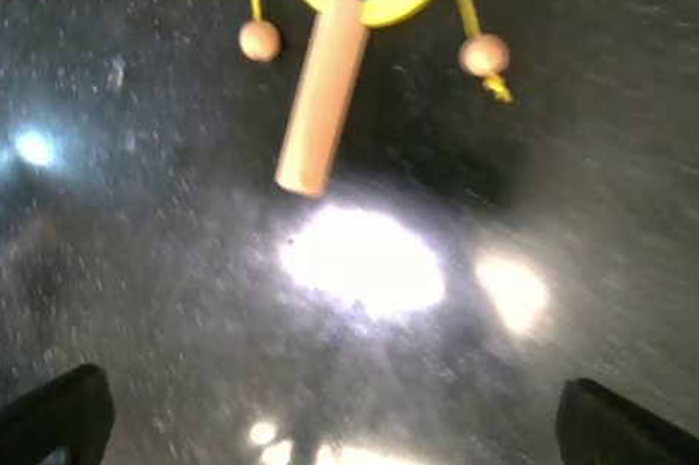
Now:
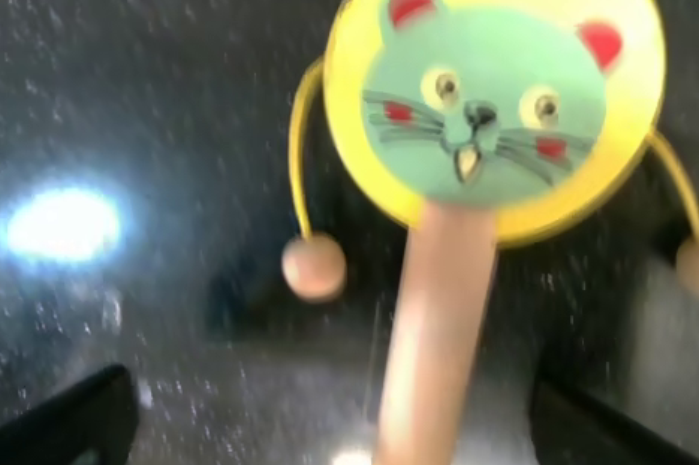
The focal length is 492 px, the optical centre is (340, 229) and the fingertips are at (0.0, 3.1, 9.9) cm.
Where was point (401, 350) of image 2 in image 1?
[308, 80]
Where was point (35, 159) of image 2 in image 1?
out of view
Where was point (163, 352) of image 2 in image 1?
[148, 109]
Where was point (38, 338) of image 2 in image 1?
[56, 95]
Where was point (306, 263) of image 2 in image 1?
[254, 34]
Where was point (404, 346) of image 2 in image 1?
[310, 77]
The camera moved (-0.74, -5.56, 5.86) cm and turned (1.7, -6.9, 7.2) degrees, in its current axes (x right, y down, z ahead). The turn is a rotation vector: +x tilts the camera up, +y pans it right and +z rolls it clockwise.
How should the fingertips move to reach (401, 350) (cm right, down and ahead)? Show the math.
Match in image 1: (308, 80)
Lens distortion: small
With the camera's turn undone = (308, 80) rotated by (-1.7, 6.9, -7.2) degrees = (350, 98)
Shift in y = 98 - 350 = -252 px
Pixels from centre = 98 - 229 = -131 px
Depth = (focal length * move down - pixels from centre * move ahead) / shift = (492 * (-5.56) - (-131) * 5.86) / (-252) = (-2735.52 - (-767.66)) / (-252) = -1967.86 / (-252) = 7.8 cm
Right of the camera = (x - centre x) * depth / focal length = (401 - 340) * 7.8 / 492 = 1.0 cm
Down from the camera = (y - centre y) * depth / focal length = (350 - 229) * 7.8 / 492 = 1.9 cm
From the fingertips = (right, down, depth) - fingertips = (1.0, 1.9, 7.8) - (0.0, 3.1, 9.9) = (1.0, -1.2, -2.1) cm
Between the fingers? no
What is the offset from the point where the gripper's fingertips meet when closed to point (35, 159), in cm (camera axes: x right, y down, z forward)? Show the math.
Match in image 1: out of view, so can't triangulate
Depth by eye: about 10.2 cm
Right of the camera = (x - centre x) * depth / focal length = (35 - 340) * 10.2 / 492 = -6.3 cm
Down from the camera = (y - centre y) * depth / focal length = (159 - 229) * 10.2 / 492 = -1.5 cm
From the fingertips = (right, down, depth) - fingertips = (-6.3, -1.5, 10.2) - (0.0, 3.1, 9.9) = (-6.3, -4.6, 0.3) cm
Between the fingers? no
